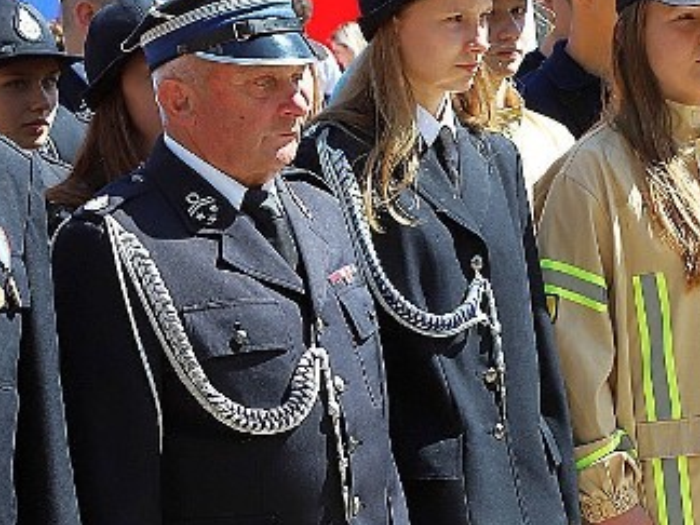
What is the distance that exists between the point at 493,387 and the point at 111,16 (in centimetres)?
125

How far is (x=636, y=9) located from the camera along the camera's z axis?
4706mm

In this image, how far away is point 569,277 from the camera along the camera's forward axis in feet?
15.0

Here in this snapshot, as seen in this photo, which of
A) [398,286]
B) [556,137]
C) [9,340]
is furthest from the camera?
[556,137]

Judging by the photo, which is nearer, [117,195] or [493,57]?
[117,195]

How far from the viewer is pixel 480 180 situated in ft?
14.4

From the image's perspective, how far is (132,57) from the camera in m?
4.56

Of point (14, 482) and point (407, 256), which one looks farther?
point (407, 256)

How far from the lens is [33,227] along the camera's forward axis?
3.49 m

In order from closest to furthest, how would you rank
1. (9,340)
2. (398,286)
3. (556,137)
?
1. (9,340)
2. (398,286)
3. (556,137)

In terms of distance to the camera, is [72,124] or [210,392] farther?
[72,124]

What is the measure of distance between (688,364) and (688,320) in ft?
0.30

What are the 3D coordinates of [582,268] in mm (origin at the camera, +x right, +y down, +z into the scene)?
(486, 14, 4576)

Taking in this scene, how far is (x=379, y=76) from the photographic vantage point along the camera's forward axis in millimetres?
4389

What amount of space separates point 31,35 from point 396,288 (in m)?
1.62

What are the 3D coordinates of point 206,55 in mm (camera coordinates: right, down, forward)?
(-250, -361, 3752)

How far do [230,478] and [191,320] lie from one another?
0.27 meters

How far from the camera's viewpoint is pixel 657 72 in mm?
4681

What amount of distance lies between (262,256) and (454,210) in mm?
627

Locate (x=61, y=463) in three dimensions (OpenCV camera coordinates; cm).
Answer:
(-46, 32, 339)

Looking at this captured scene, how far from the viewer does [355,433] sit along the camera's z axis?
3.78 meters

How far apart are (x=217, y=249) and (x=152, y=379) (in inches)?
11.0

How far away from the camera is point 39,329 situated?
11.1 ft
